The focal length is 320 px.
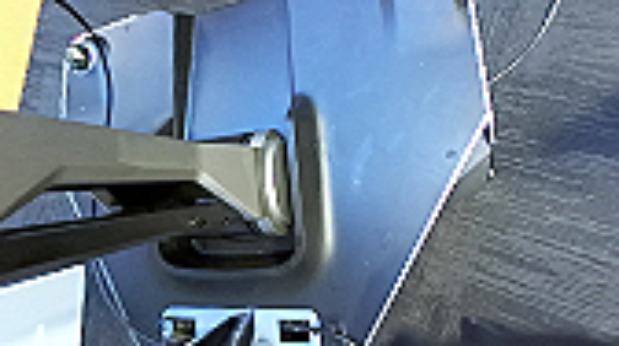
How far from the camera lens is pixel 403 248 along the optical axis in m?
0.378

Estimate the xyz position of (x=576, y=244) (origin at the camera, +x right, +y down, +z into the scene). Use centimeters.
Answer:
(48.6, 12.1, 56.4)

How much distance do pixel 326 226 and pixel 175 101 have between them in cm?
30.3

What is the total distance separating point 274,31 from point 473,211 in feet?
1.585

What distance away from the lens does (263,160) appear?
35.2 centimetres

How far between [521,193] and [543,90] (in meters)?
0.193

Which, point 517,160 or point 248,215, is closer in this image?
point 248,215

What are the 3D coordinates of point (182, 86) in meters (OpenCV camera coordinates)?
(-0.187, -0.142, 0.508)

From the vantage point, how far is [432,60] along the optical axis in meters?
0.389

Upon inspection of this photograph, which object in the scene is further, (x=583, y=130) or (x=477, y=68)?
(x=583, y=130)

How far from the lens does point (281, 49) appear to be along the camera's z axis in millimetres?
480

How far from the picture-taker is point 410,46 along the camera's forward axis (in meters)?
0.398

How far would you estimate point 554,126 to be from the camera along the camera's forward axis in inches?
22.76

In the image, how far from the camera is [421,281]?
62.6cm

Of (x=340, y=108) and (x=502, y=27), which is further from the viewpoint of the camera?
(x=502, y=27)

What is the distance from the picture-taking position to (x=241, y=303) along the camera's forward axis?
424 mm

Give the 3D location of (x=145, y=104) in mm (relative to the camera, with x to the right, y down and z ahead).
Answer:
(-243, -111, 502)

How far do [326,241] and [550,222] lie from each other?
1.478 ft

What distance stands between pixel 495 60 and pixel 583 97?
159 millimetres

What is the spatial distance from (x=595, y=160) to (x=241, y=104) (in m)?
0.614

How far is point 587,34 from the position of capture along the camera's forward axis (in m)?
0.566
